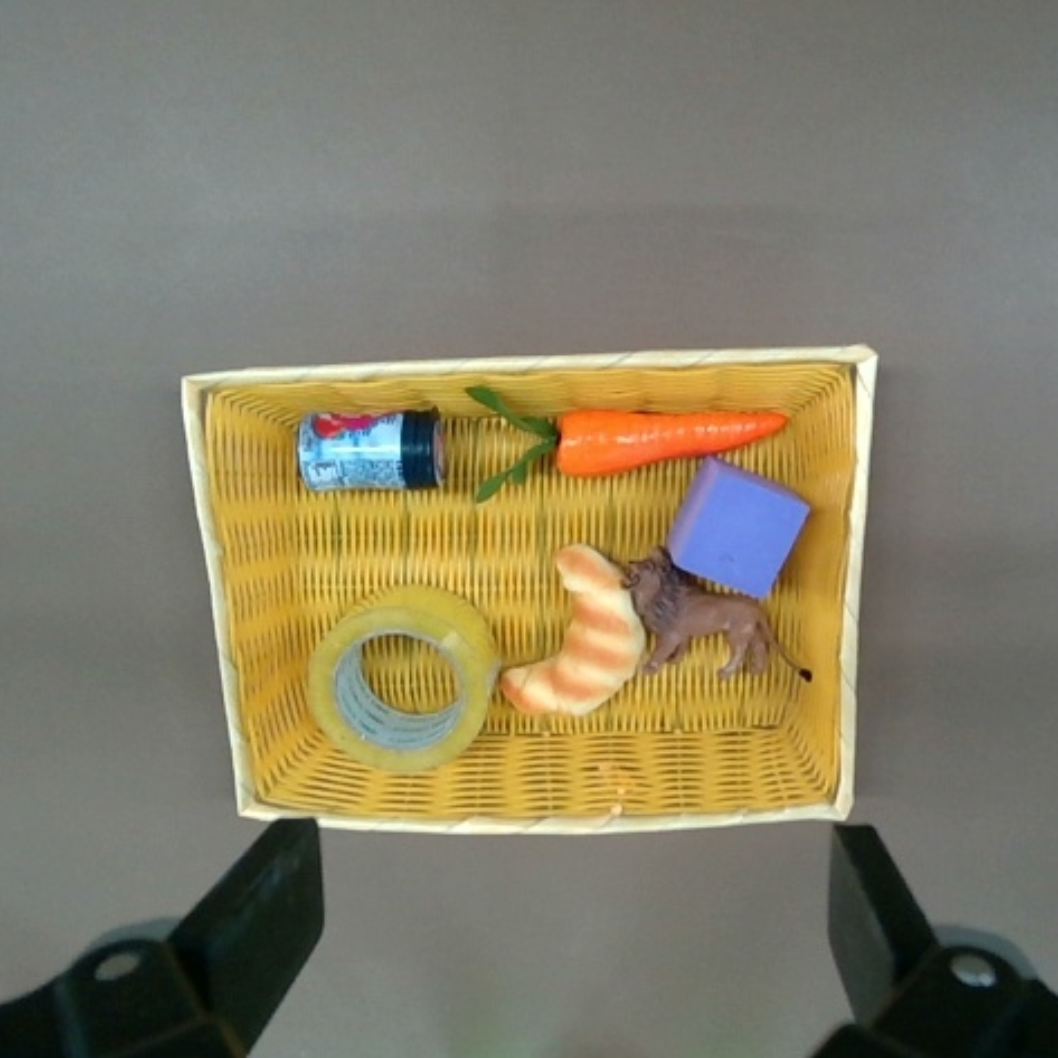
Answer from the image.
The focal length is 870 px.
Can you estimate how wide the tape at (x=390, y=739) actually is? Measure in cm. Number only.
12.1
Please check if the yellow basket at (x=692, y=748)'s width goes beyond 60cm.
No
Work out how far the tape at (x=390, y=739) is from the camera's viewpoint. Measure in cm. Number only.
55.3
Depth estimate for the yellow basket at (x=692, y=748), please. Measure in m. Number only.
0.581
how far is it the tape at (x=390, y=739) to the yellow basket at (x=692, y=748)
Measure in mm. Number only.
197
